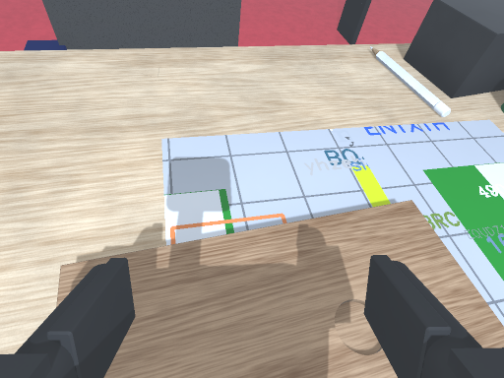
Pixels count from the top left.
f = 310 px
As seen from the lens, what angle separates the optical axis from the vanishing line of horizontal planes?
about 51°

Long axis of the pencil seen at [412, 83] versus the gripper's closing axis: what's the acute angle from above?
about 70°

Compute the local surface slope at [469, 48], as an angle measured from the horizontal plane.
about 90°

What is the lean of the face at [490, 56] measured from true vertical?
about 0°

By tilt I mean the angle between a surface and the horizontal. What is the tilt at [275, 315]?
about 0°

